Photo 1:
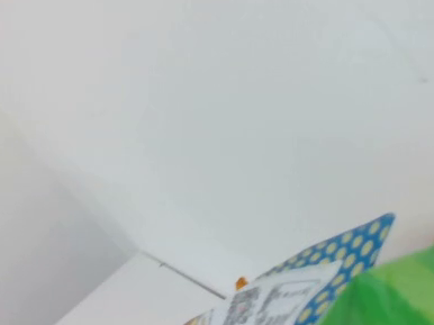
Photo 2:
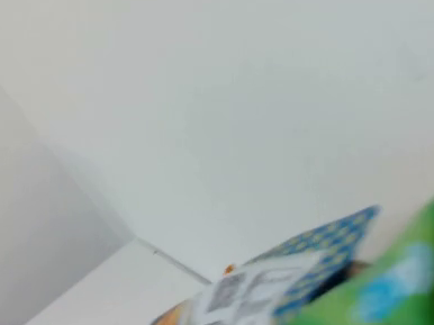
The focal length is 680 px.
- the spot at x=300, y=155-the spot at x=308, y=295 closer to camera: The spot at x=308, y=295.
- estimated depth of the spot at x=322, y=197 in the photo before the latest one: 393 mm.
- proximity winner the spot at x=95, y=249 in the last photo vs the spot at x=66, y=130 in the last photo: The spot at x=66, y=130 in the last photo.
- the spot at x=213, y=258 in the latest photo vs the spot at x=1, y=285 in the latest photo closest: The spot at x=213, y=258 in the latest photo.
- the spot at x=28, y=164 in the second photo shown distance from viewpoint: 1314 mm.
